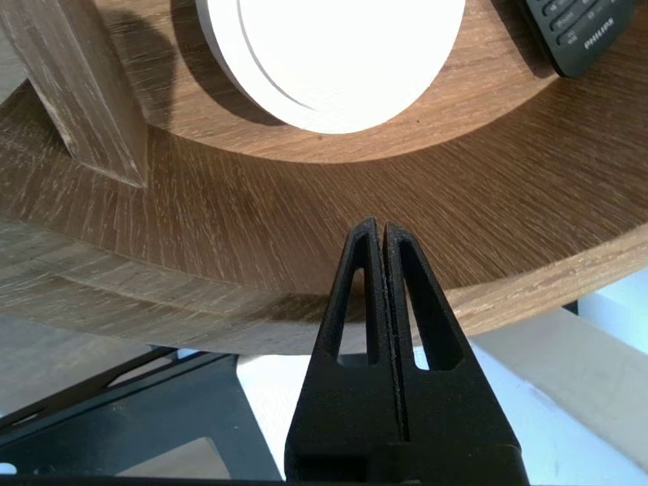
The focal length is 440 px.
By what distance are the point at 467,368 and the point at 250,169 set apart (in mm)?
125

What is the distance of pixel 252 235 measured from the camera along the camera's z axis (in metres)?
0.131

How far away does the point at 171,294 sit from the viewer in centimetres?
10.1

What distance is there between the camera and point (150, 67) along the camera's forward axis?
167 millimetres

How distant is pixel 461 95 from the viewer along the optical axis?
0.700 feet

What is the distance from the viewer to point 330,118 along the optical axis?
14.1cm

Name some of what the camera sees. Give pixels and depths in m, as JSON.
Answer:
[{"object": "remote", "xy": [576, 30], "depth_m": 0.192}, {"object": "white disc", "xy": [330, 61], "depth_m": 0.131}, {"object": "drawer", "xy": [235, 223], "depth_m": 0.134}]

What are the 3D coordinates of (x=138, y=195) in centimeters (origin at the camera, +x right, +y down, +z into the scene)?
(-5.0, -1.3, 12.0)

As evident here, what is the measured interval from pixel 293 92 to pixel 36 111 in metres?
0.070

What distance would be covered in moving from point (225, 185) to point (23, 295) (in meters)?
0.077

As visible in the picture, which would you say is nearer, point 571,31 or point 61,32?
point 61,32

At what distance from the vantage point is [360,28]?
0.129 meters

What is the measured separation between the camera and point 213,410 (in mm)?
235

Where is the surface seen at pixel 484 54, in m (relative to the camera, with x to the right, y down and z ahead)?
(0.077, -0.090, 0.206)

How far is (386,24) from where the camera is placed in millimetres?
131

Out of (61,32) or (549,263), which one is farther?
(549,263)

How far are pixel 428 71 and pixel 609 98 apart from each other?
0.111 m

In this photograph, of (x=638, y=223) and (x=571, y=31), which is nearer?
(x=638, y=223)
